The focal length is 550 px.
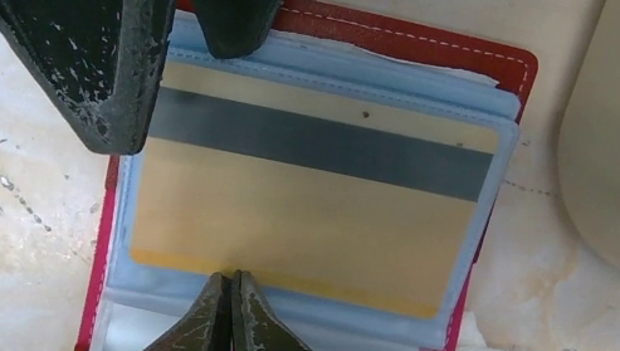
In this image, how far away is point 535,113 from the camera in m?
0.156

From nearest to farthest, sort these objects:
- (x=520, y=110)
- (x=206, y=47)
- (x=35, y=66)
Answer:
1. (x=35, y=66)
2. (x=206, y=47)
3. (x=520, y=110)

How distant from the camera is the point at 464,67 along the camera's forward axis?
0.148 metres

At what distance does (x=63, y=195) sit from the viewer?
14.2 centimetres

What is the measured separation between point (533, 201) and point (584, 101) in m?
0.031

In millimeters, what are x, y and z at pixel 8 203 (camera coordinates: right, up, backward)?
(-83, -7, -140)

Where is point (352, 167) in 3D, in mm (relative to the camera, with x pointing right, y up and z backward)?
(10, 2, -138)

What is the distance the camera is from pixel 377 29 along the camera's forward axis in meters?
0.145

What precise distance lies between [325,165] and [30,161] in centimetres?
7.9

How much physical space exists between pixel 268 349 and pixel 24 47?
6.4cm

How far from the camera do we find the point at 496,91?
14.1 centimetres

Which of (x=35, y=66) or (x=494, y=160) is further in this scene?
(x=494, y=160)

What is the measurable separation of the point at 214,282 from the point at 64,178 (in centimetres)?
5.1

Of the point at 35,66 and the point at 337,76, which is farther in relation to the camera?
the point at 337,76

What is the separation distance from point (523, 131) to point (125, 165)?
0.107m

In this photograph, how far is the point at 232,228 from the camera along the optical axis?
139 millimetres

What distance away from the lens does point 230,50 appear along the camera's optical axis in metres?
0.126

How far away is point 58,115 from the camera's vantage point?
139mm

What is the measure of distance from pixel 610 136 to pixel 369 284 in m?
0.065

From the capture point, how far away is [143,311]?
0.460 ft

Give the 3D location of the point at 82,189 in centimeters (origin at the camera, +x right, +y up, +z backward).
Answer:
(-6.2, -0.4, -14.2)

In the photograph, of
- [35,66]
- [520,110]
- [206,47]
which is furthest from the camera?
[520,110]
